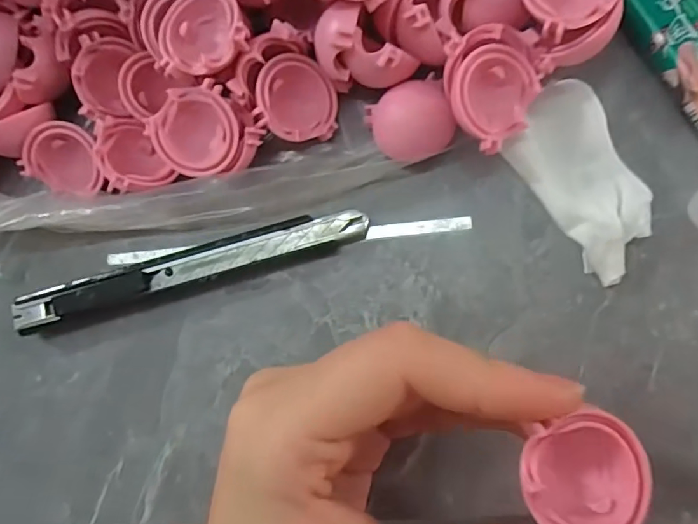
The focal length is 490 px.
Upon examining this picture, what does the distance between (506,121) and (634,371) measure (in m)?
0.093

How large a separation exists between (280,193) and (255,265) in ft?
0.093

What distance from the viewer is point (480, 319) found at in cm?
17.1

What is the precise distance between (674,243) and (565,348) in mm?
50

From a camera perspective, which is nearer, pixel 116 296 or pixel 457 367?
pixel 457 367

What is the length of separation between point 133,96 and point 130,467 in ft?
0.443

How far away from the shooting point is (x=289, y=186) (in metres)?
0.177

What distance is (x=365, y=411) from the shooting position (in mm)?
109

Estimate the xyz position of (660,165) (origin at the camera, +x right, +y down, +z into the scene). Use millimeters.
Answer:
(106, -33, 167)

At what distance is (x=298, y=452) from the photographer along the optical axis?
0.354ft

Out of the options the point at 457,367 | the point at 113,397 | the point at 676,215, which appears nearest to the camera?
the point at 457,367

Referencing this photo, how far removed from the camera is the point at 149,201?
171mm

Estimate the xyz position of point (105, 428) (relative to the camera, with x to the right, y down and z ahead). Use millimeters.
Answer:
(-92, 63, 185)

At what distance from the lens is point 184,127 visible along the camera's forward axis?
0.174 meters

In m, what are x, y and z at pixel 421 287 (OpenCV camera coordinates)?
(0.026, 0.009, 0.175)

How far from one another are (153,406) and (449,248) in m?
0.124

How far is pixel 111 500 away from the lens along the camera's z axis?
0.593 feet

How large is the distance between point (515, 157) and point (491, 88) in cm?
2.5

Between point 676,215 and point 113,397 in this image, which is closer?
point 676,215

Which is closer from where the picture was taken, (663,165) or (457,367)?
(457,367)

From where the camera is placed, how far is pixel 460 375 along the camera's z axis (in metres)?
0.107

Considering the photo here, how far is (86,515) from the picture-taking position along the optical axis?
18.2 centimetres

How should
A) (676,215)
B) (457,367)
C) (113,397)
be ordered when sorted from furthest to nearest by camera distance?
(113,397)
(676,215)
(457,367)
